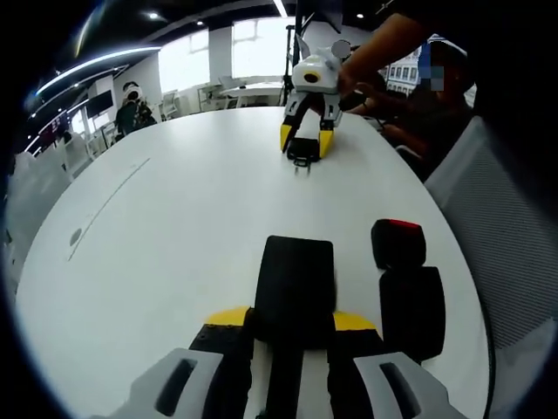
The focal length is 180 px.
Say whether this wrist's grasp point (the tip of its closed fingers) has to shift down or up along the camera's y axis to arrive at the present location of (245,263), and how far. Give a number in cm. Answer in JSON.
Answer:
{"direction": "up", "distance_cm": 2.2}

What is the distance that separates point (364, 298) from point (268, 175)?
20.0 cm

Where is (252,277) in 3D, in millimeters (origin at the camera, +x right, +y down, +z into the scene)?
(-30, 46, 149)

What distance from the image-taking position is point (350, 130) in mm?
436

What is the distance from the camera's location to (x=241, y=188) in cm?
23.6

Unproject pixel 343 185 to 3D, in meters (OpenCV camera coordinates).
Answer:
(0.076, -0.051, 0.245)

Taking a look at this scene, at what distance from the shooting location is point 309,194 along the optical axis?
0.23 meters

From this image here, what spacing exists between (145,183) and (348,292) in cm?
35.1

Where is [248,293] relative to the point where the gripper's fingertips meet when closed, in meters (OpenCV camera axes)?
(-0.036, -0.001, 0.023)

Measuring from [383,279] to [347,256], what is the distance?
45 millimetres

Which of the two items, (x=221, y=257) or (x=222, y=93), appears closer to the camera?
(x=221, y=257)

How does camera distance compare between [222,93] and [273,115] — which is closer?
[273,115]

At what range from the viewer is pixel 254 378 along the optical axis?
0.300 ft

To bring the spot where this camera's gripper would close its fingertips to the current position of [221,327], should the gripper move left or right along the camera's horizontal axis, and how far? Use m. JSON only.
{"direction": "left", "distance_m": 0.036}

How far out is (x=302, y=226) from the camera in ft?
0.62

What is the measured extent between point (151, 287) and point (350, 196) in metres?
0.25

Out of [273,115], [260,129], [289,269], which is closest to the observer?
[289,269]

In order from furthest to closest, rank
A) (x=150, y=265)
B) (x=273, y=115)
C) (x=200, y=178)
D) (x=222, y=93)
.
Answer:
(x=222, y=93) > (x=273, y=115) > (x=200, y=178) > (x=150, y=265)

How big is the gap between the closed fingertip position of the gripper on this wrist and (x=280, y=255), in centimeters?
3.8

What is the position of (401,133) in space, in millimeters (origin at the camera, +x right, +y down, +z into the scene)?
(573, -448, 730)

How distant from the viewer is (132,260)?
149mm

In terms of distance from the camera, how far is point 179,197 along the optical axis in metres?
0.22

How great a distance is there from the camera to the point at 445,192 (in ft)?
0.76

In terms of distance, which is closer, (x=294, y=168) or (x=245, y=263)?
(x=245, y=263)

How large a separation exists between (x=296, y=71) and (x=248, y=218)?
24.9cm

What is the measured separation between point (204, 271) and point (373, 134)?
50.5 cm

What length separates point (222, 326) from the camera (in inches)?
3.02
